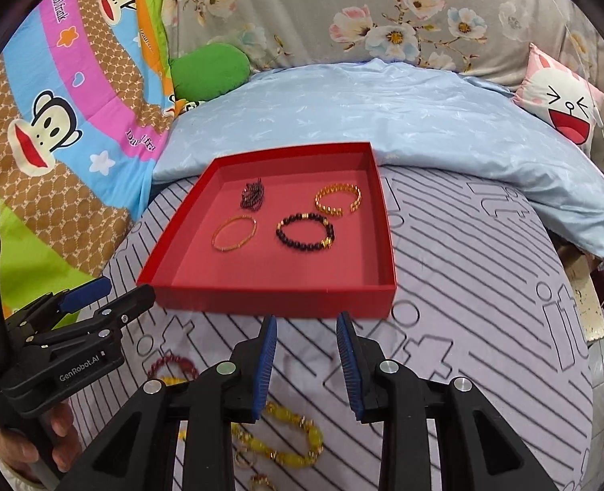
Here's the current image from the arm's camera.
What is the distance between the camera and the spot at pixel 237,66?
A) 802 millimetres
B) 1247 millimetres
A) 802 millimetres
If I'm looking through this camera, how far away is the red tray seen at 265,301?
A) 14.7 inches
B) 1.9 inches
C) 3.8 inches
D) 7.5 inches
D) 7.5 inches
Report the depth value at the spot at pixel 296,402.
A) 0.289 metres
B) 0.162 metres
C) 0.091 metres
B) 0.162 metres
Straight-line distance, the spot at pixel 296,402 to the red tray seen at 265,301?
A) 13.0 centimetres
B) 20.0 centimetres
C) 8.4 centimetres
C) 8.4 centimetres
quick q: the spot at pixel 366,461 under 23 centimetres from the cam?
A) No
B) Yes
B) Yes
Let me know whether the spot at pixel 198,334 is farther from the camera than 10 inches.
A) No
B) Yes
A) No
